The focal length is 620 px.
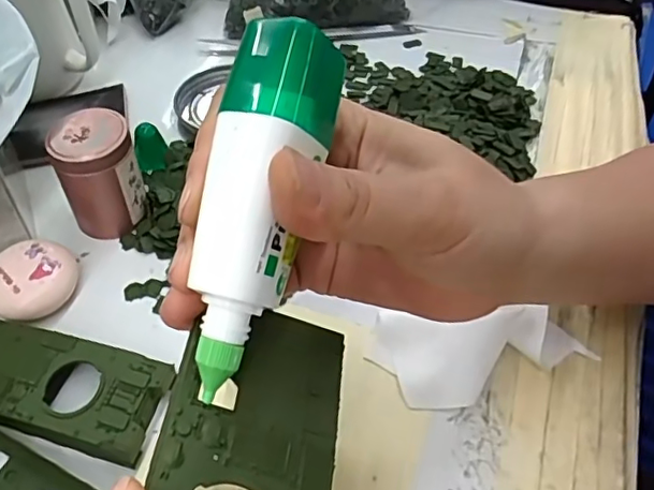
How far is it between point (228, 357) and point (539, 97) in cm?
35.7

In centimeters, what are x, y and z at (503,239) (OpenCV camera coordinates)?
(5.2, -0.2, 18.9)

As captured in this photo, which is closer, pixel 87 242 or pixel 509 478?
pixel 509 478

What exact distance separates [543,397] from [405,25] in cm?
32.3

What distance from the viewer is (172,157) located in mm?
393

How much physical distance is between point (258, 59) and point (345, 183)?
0.131ft

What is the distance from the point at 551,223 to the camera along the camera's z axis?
0.21 m

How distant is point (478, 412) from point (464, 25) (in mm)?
339

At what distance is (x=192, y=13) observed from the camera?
1.739 ft

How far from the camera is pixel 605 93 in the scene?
432 millimetres

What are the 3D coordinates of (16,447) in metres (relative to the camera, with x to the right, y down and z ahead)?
(-0.141, 0.092, 0.272)

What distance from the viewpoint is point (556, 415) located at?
0.29 metres

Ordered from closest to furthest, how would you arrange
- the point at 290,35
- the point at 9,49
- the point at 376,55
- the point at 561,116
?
the point at 290,35, the point at 9,49, the point at 561,116, the point at 376,55

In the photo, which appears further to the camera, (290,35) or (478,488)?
(478,488)

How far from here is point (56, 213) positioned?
1.217 ft

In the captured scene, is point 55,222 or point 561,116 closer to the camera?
point 55,222

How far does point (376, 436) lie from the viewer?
28.4cm

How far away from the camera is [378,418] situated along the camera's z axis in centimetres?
29.0

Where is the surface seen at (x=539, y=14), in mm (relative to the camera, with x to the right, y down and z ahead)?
(171, -188, 511)

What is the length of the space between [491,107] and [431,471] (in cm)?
24.8

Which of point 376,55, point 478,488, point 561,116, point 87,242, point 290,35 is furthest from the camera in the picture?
point 376,55

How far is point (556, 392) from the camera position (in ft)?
0.98

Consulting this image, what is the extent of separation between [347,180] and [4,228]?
0.819 ft
